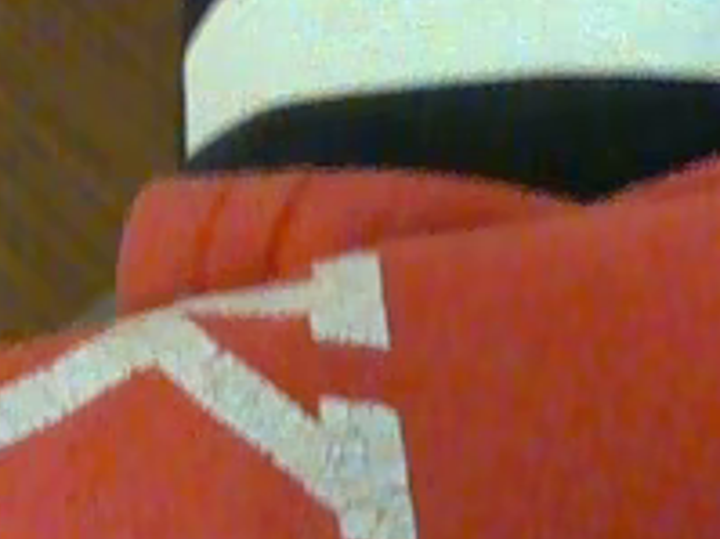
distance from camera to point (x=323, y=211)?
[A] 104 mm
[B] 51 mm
[A] 104 mm
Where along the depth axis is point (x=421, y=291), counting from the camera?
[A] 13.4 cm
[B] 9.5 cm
[B] 9.5 cm
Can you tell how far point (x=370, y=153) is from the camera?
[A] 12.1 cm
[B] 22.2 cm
[A] 12.1 cm
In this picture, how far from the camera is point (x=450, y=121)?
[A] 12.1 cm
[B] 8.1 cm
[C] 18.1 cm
[A] 12.1 cm
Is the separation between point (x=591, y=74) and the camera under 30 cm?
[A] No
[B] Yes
[B] Yes
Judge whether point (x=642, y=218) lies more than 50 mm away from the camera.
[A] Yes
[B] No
[A] Yes
